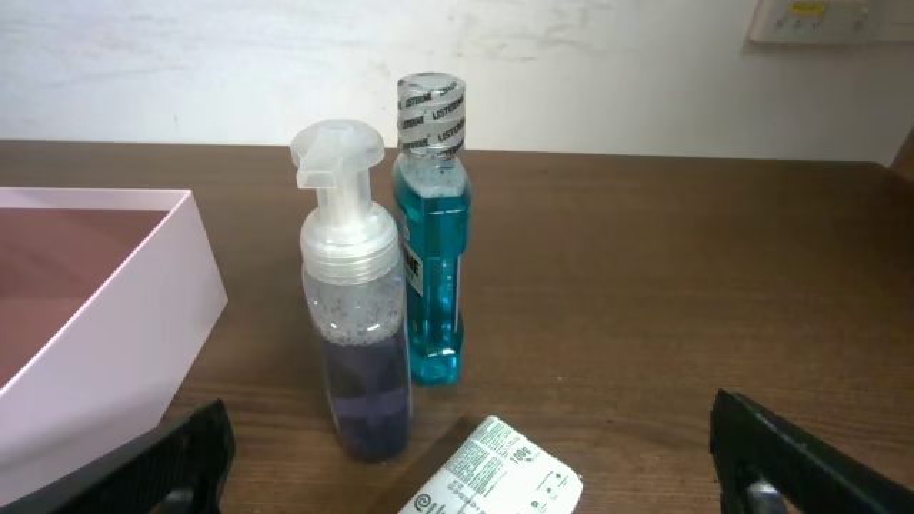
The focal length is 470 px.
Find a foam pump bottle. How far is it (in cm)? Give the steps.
Position in the image: (350, 249)
Endpoints: (306, 296), (402, 284)
Span in pixels = √((402 − 306)² + (296 − 284)²) = 97 px
Real span ≈ 4.0 cm
Distance from the camera = focal length × real span / span in pixels = 470 × 4.0 / 97 = 19.4 cm
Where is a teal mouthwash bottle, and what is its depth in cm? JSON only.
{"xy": [430, 173], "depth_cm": 21.4}
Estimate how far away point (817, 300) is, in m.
0.37
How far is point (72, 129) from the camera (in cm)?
58.8
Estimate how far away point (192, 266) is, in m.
0.30
